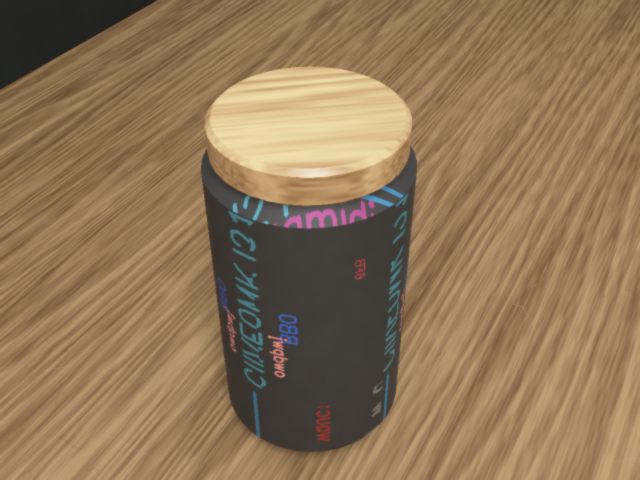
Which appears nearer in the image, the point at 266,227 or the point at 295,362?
the point at 266,227

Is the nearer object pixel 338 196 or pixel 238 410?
pixel 338 196

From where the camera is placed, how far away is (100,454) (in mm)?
336

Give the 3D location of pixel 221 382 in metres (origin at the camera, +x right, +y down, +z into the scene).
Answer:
(-0.047, 0.068, 0.366)

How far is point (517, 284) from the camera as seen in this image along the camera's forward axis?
418 millimetres

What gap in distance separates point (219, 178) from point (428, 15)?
1.567ft

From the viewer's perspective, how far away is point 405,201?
0.874ft

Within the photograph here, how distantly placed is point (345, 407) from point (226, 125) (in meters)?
0.13

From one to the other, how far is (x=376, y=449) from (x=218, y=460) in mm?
69

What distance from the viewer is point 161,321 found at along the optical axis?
39.7 centimetres

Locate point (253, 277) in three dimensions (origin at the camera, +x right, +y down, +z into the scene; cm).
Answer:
(-2.3, 1.3, 27.1)

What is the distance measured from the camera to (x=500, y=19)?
2.229 ft

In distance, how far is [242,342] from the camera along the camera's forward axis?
0.30 m

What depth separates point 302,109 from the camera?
10.58 inches

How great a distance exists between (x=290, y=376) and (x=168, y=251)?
0.17 meters

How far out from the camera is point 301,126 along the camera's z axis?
0.26 m

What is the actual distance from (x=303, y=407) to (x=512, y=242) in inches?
7.53

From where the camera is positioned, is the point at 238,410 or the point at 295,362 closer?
the point at 295,362

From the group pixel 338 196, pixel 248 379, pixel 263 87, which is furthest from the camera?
pixel 248 379

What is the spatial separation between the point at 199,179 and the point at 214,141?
0.797 ft

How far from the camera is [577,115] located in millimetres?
553

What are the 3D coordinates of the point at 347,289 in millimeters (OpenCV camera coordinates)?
(10, 17, 271)

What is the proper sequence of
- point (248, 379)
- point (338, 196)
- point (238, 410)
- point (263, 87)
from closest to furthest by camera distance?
point (338, 196)
point (263, 87)
point (248, 379)
point (238, 410)
